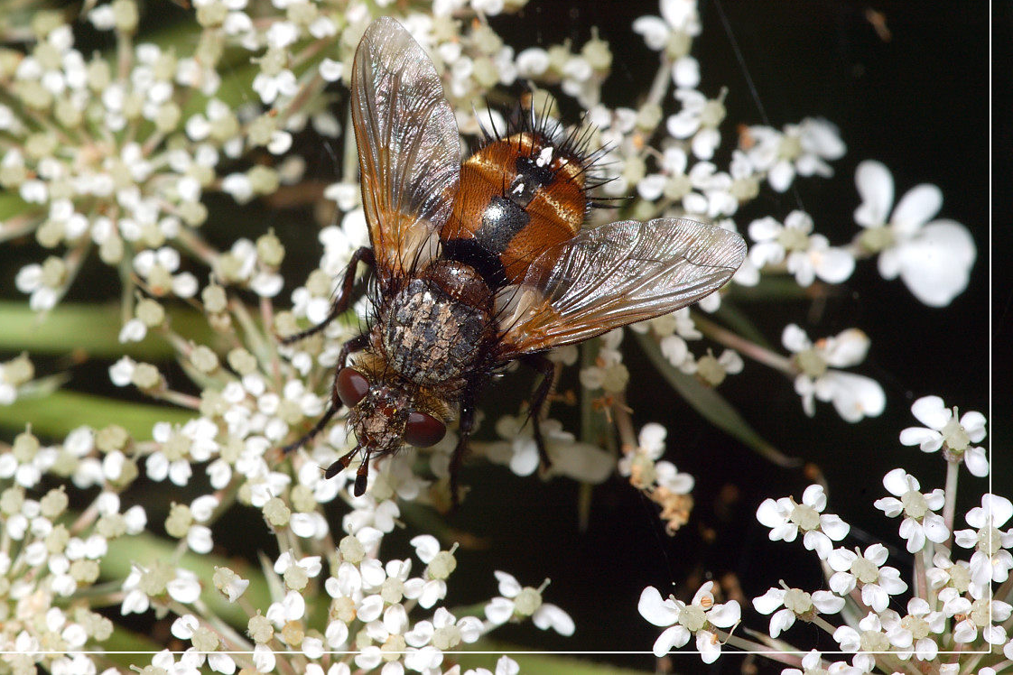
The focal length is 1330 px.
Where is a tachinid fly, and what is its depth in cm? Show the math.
Position in the image: (483, 261)
Edge pixels: (357, 493), (549, 129)
Size in the image = √((549 - 357)² + (493 - 129)²) = 412 px
Actual size ≈ 1.2 cm
Depth = focal length · actual size / size in the image = 1330 · 1.2 / 412 = 3.9 cm
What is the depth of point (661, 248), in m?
0.038
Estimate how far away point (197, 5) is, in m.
0.046
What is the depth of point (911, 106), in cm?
4.6
